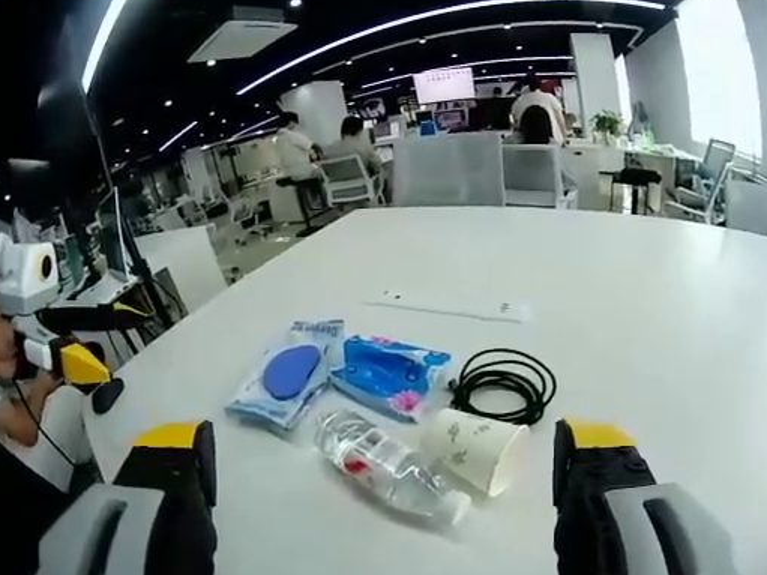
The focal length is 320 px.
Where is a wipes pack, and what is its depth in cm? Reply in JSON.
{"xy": [291, 374], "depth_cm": 45.4}
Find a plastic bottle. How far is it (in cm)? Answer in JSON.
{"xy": [381, 464], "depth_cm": 25.2}
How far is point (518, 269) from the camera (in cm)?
61.6
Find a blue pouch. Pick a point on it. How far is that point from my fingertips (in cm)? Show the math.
Where the fingertips would meet: at (404, 414), depth: about 12.8 cm
Blue pouch: at (391, 376), depth: about 39.5 cm
Forward = object depth - fingertip depth = 39.5 - 12.8 = 26.7 cm
Right of the fingertips: about 0.5 cm
Down from the fingertips: about 6.1 cm
Total distance = sqrt(forward^2 + right^2 + down^2) = sqrt(26.7^2 + 0.5^2 + 6.1^2) = 27.4 cm
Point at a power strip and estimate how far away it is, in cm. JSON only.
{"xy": [505, 311], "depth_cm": 50.4}
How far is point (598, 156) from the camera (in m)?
2.320
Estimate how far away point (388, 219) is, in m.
1.084
